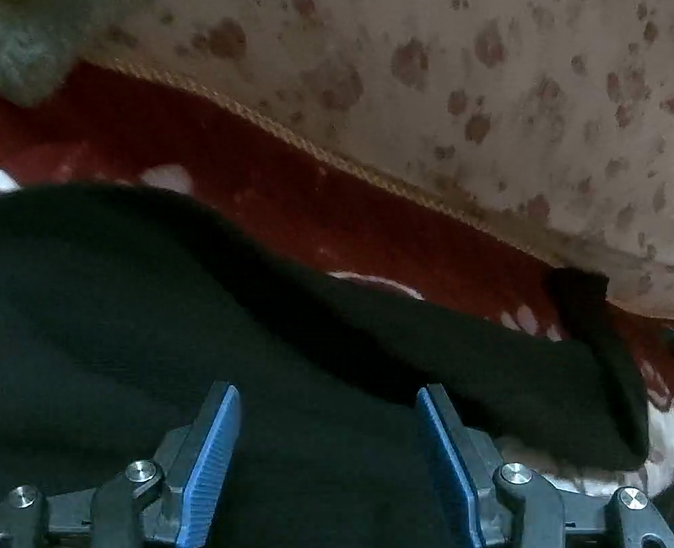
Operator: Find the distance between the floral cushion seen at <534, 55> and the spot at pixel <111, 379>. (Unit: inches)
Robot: 12.7 in
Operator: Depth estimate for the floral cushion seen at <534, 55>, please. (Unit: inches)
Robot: 9.8 in
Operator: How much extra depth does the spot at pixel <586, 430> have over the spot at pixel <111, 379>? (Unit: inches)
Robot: 3.6 in
